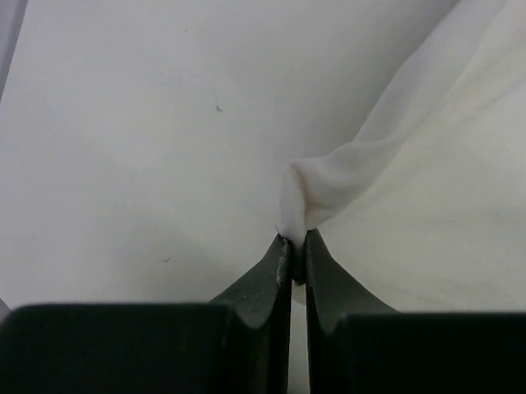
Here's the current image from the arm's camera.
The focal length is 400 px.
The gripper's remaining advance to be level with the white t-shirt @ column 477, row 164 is 6.3 centimetres.
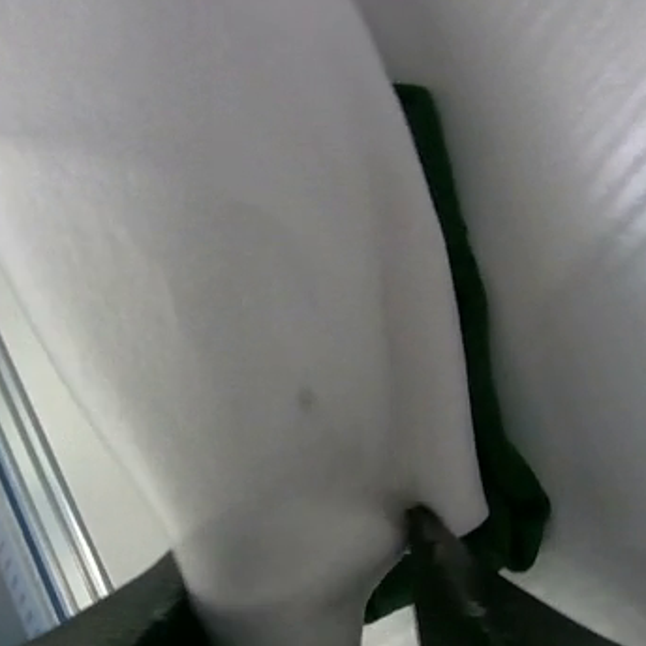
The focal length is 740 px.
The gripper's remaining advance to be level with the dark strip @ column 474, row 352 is 2.3 centimetres.
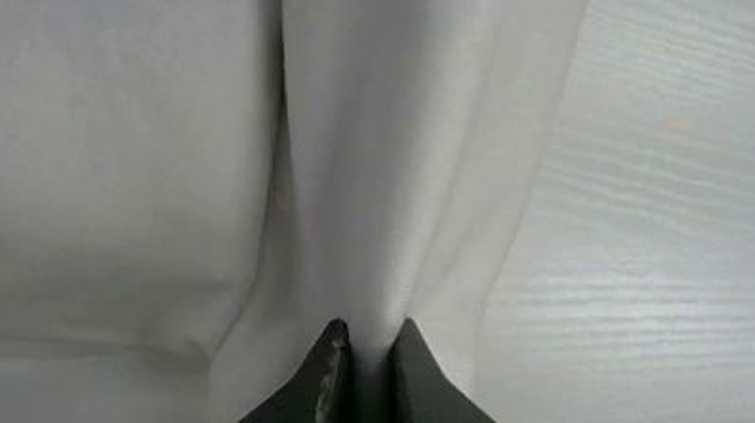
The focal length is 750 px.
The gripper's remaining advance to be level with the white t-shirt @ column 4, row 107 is 3.8 centimetres.
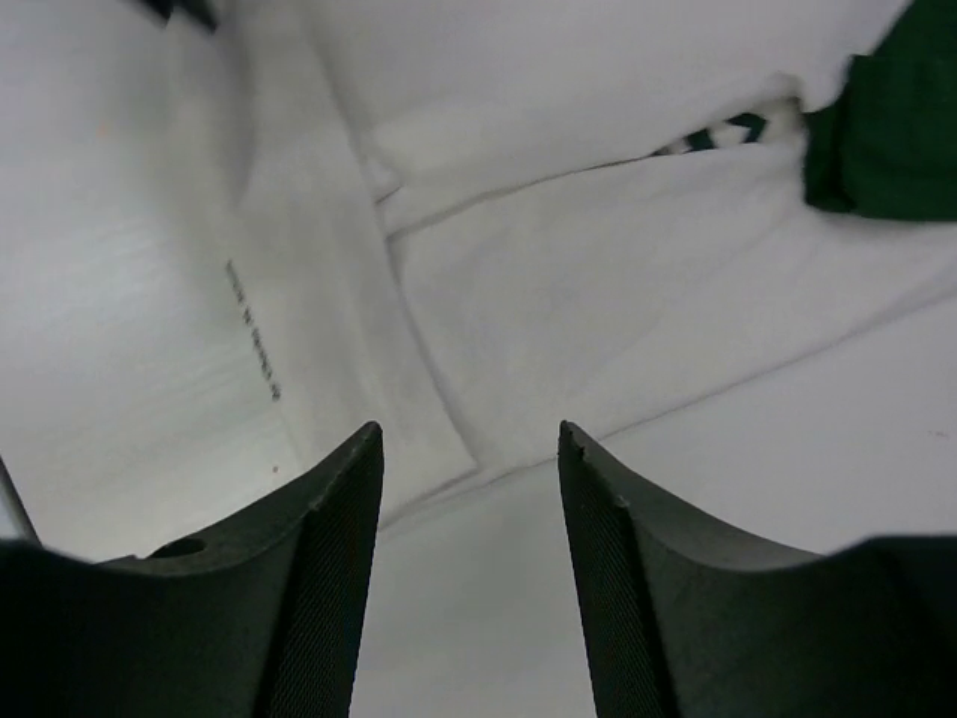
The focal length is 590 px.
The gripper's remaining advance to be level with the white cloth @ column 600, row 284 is 12.3 centimetres.
